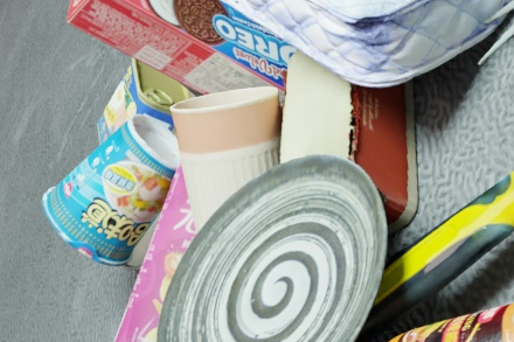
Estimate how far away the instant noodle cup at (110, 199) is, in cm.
94.5
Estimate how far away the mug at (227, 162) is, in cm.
82.5
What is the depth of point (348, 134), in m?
0.721
